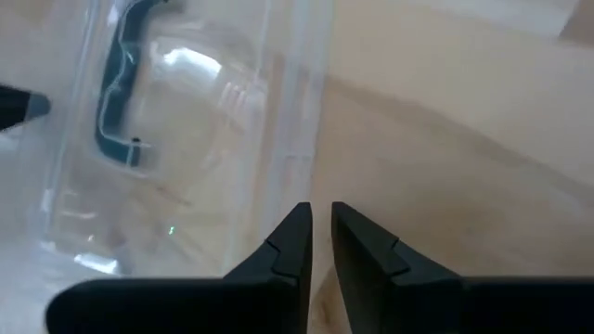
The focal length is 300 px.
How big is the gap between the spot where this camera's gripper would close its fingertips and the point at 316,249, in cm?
1.7

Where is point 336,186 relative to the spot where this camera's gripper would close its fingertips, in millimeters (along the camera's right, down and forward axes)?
(5, -11, 11)

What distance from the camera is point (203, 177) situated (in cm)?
14.9

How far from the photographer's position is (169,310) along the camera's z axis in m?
0.035

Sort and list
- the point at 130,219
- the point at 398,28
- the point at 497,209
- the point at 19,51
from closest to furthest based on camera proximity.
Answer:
the point at 497,209, the point at 398,28, the point at 130,219, the point at 19,51

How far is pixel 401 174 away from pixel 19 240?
256 millimetres

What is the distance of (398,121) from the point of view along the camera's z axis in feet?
0.374

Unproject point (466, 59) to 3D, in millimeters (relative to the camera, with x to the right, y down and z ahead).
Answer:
(61, -39, 108)

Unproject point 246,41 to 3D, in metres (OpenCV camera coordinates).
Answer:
(-0.025, -0.064, 0.152)

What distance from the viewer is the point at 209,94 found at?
15.6cm

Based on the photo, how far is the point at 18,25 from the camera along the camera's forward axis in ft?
0.869

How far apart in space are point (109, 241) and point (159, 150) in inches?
2.35

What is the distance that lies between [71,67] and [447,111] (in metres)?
0.249

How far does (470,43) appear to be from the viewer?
0.108 m

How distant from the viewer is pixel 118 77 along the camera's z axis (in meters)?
0.189

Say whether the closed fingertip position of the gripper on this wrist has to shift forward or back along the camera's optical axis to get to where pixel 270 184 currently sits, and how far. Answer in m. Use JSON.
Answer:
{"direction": "forward", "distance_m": 0.023}

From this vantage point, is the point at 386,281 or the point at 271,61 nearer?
the point at 386,281

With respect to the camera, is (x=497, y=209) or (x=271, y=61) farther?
(x=271, y=61)

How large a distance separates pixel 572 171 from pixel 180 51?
0.598 ft

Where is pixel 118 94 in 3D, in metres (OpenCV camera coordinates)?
(-0.110, -0.046, 0.186)

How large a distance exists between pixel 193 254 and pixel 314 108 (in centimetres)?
8.9

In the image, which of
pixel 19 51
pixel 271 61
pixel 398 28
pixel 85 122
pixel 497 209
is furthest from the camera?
pixel 19 51

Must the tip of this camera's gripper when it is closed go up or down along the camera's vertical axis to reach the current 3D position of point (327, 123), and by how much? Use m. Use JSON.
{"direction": "up", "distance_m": 0.037}

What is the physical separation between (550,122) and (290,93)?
0.094 metres

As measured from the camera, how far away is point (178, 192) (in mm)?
154

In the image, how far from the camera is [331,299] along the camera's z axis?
11.4 centimetres
